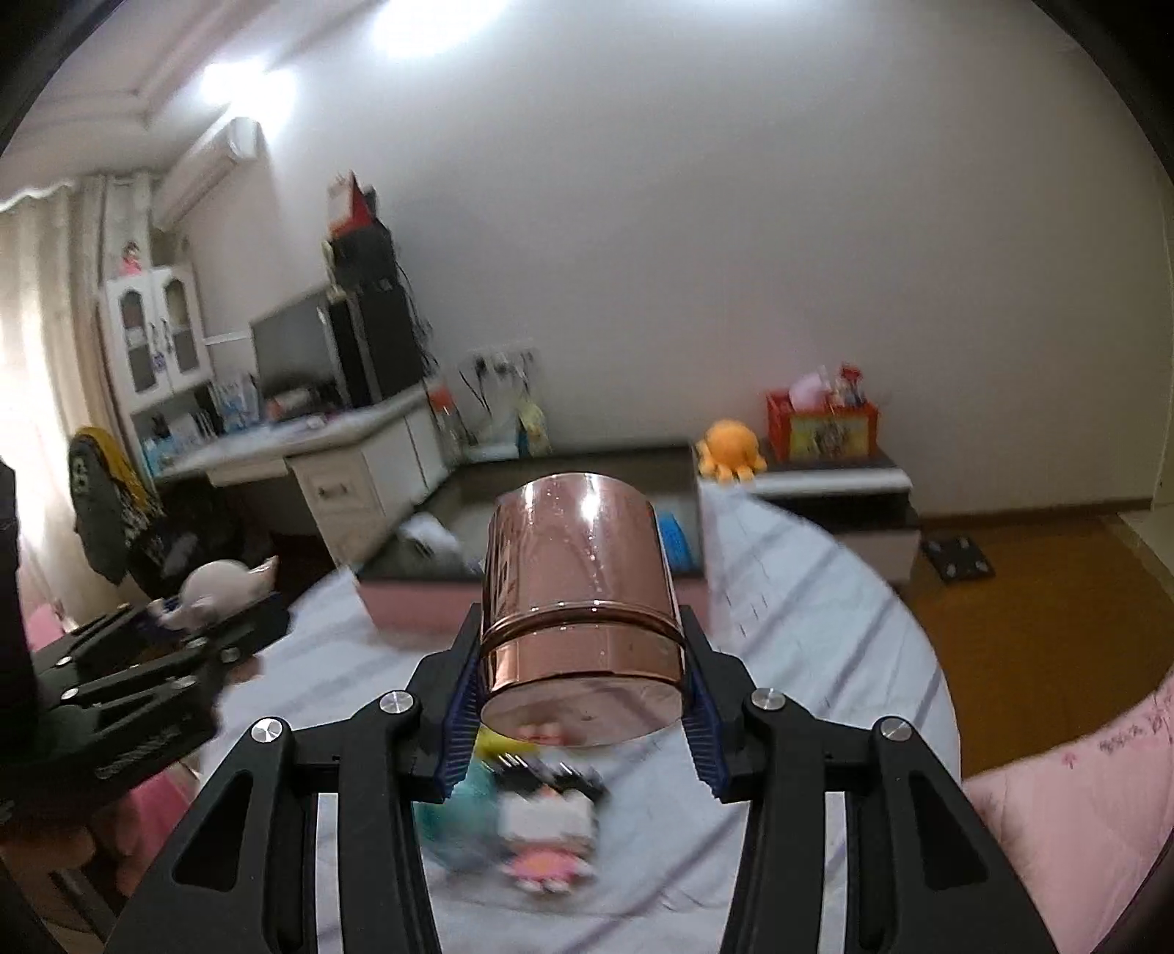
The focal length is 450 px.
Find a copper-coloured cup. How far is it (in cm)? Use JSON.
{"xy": [579, 579], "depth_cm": 9.0}
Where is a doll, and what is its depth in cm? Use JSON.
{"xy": [219, 579], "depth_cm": 13.4}
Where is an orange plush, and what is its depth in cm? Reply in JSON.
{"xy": [729, 448], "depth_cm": 113.9}
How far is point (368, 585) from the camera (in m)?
0.336
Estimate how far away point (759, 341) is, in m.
1.261
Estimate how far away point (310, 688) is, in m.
0.286
